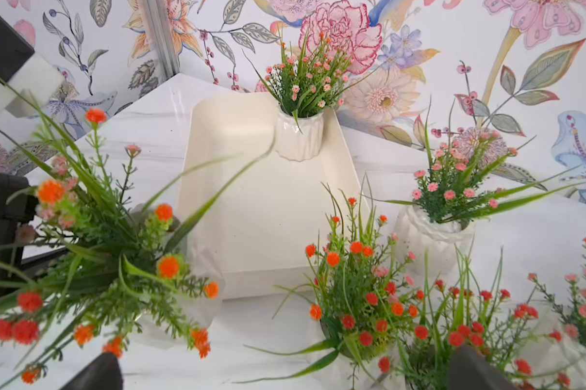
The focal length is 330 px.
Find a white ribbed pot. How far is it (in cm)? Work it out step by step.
Position in the image: (298, 141)
Endpoints: (276, 134), (322, 136)
Apparent size = √((322 − 276)² + (136 − 134)²) = 46 px
Physical size ≈ 8.3 cm
Distance from the camera = focal length × physical size ÷ apparent size = 330 × 8.3 ÷ 46 = 59.5 cm
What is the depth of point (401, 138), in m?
0.64
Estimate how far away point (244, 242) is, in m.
0.49
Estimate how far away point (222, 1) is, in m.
0.67
